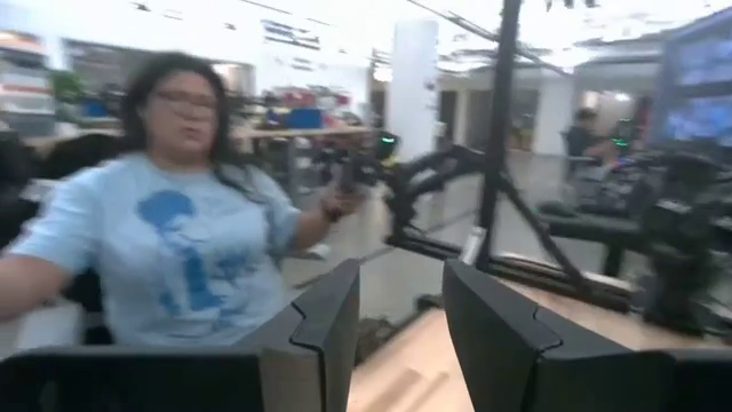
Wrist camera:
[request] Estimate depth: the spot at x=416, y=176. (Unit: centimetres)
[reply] The spot at x=416, y=176 sits about 111.0 cm away.
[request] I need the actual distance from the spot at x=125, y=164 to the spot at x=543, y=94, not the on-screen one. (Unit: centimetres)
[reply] They're about 429.5 cm apart.
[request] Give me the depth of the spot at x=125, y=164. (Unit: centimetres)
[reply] Roughly 67.6 cm.
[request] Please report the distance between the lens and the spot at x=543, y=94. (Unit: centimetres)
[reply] About 405.2 cm from the camera.
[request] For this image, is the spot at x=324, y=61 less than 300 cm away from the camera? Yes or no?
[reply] no
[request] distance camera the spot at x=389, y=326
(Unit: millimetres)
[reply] Around 622 mm.
